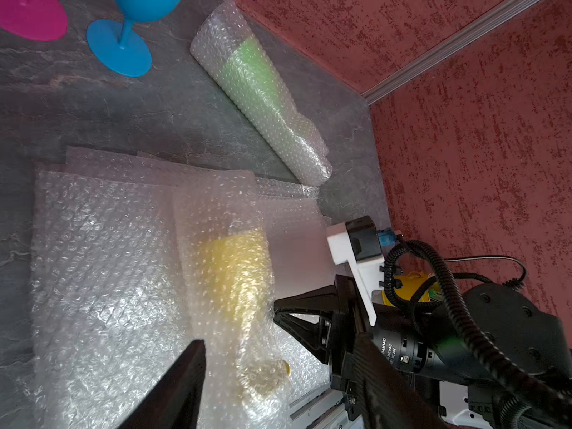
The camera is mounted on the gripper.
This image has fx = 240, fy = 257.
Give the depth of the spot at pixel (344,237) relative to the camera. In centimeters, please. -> Approx. 21.8 cm
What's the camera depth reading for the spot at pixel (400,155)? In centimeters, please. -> Approx. 82.1 cm
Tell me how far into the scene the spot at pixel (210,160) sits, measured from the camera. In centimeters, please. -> Approx. 38.3 cm
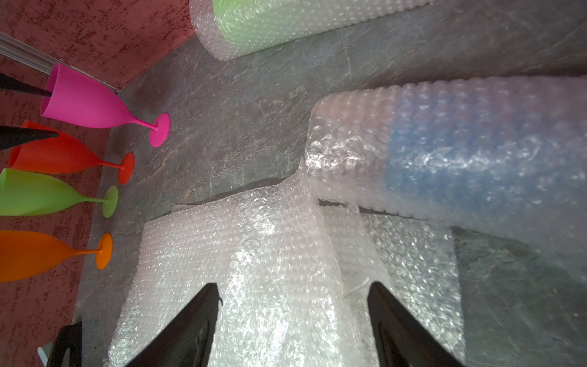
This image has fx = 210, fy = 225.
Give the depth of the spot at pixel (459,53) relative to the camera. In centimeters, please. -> Approx. 19.9 cm
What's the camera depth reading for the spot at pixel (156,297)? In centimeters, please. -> Approx. 31.3 cm
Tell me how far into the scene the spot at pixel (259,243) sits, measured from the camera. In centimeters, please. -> Approx. 24.2 cm
